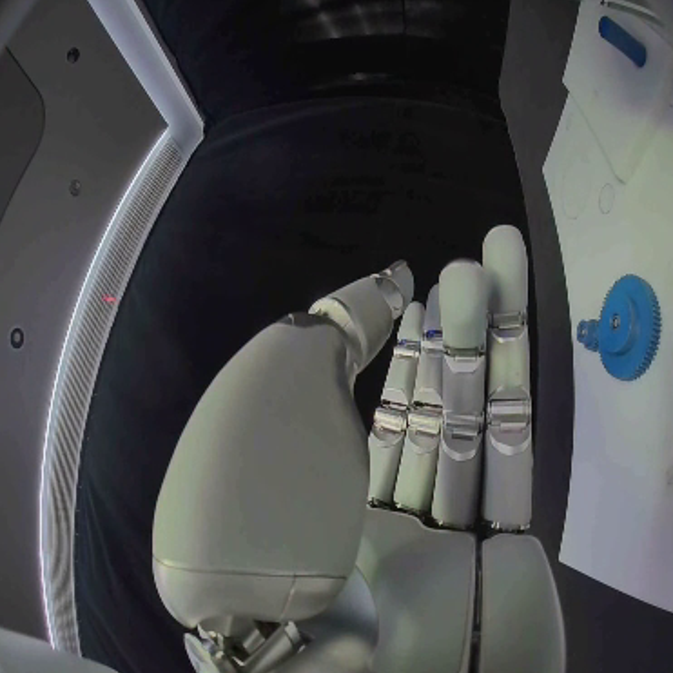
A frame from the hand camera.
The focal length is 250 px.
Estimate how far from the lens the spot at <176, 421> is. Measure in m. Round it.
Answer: 0.73
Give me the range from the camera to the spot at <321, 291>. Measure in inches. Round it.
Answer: 27
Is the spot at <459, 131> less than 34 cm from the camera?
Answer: no
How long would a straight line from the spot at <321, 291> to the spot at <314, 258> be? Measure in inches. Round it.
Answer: 4
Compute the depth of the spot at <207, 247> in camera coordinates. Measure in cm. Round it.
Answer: 89
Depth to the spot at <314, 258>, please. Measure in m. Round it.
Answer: 0.73
